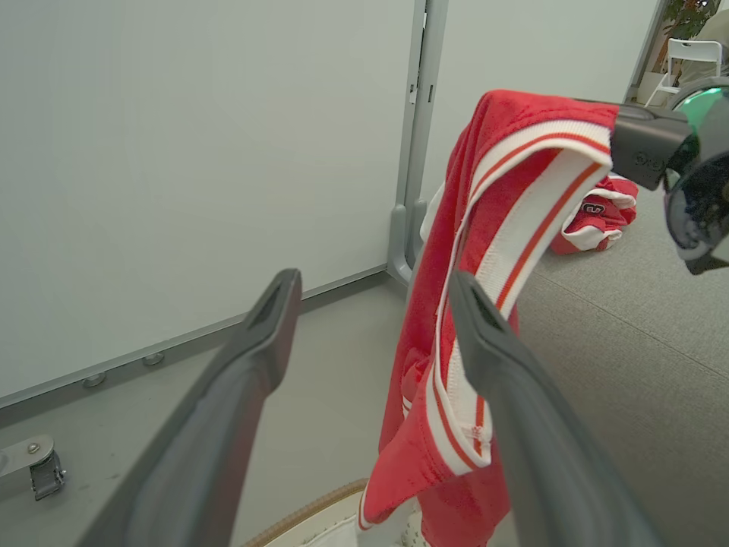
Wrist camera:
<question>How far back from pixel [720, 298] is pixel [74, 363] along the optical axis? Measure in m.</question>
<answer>Around 0.189 m</answer>
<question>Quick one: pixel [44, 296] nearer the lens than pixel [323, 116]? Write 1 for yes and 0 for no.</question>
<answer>1</answer>
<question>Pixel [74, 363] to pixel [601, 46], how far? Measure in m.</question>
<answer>Around 1.499 m</answer>
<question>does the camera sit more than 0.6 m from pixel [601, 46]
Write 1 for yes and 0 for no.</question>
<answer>1</answer>
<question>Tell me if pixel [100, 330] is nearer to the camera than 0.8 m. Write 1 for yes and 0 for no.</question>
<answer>1</answer>
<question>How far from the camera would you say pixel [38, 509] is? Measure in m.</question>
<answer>Around 0.497 m</answer>
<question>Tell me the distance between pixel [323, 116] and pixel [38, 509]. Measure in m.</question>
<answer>Around 0.745 m</answer>
